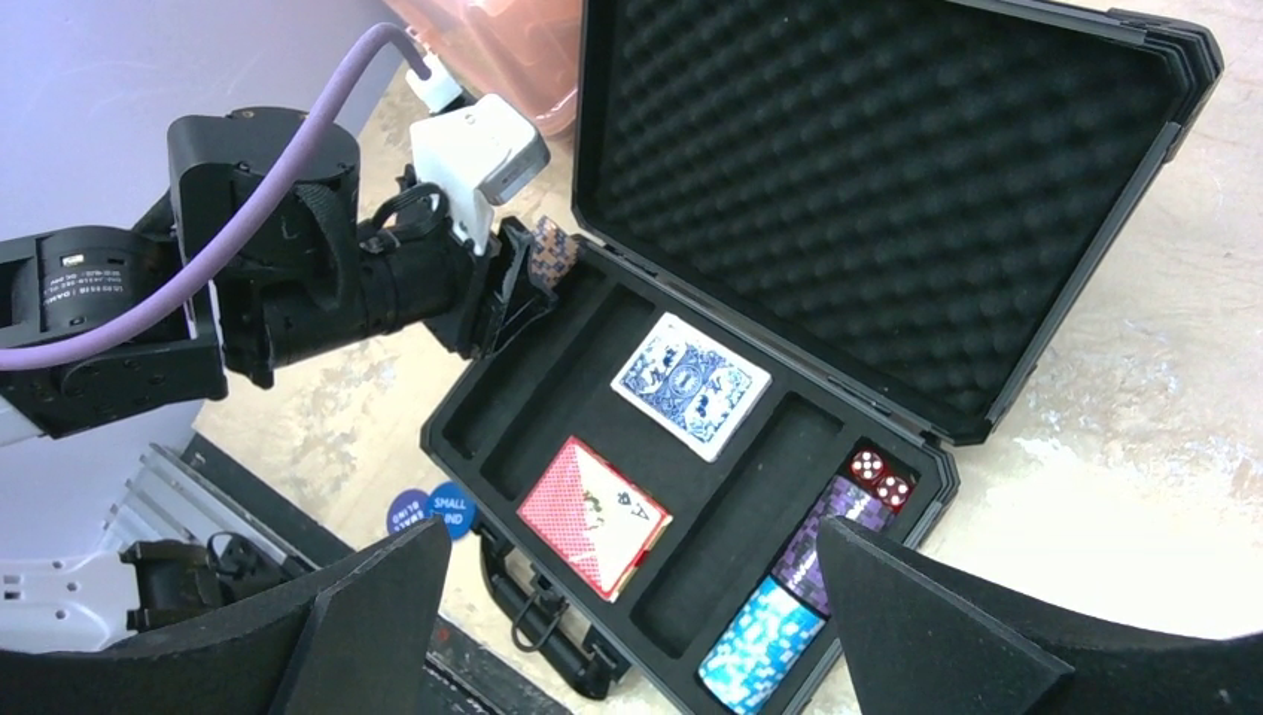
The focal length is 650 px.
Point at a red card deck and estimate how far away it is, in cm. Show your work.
Location: (593, 517)
Edges: (561, 555), (624, 478)
Size in pixels = √((624 - 561)² + (555 - 478)²) = 99 px
Real size ≈ 6.5 cm
Distance = focal length × real size / size in pixels = 650 × 6.5 / 99 = 42.7 cm
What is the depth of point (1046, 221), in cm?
30.0
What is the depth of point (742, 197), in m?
0.414
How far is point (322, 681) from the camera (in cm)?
8.5
